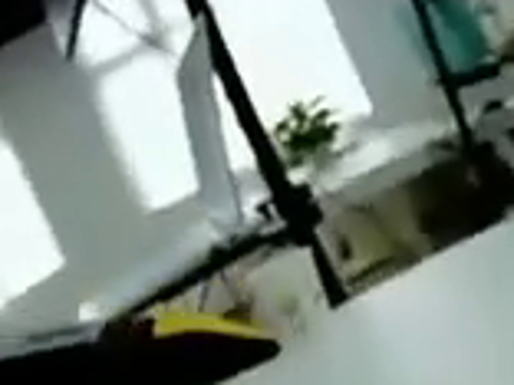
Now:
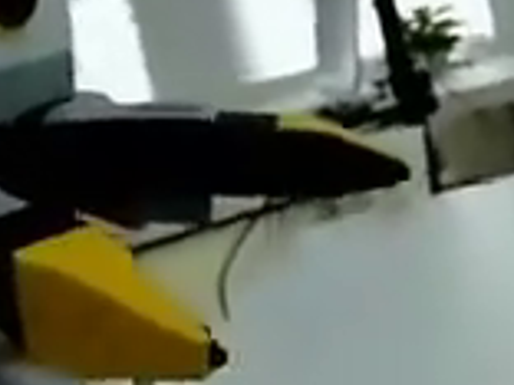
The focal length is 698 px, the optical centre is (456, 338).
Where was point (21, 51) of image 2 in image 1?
out of view
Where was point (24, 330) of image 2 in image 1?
out of view
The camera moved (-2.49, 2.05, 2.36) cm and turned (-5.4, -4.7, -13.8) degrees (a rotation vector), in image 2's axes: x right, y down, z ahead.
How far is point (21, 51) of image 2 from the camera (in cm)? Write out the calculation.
In image 1: out of view, so can't triangulate
Depth by eye ≈ 17.0 cm
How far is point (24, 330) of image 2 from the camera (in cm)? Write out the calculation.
In image 1: out of view, so can't triangulate
Depth by eye ≈ 12.7 cm
